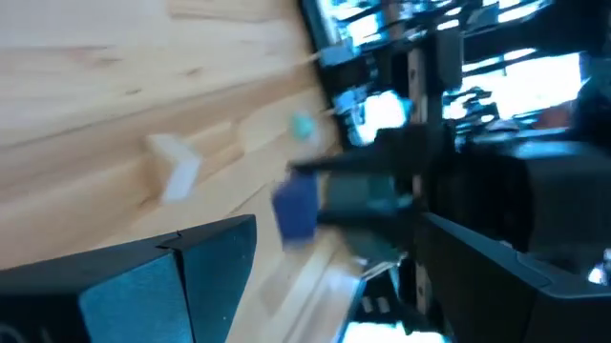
Q: Straight-line distance, pixel (524, 227) to pixel (2, 172) in millimeters?
A: 279
Q: does pixel (2, 172) sit further than 370 mm away from the lens
A: No
Q: Of the two, pixel (305, 51) and pixel (179, 80), which one is farther back?
A: pixel (305, 51)
Q: Pixel (524, 227) vs pixel (278, 283): is the first one nearer the camera?
A: Yes
Q: Ranking pixel (240, 212) and pixel (120, 176) by distance from the camera, which comes out farther?
A: pixel (240, 212)
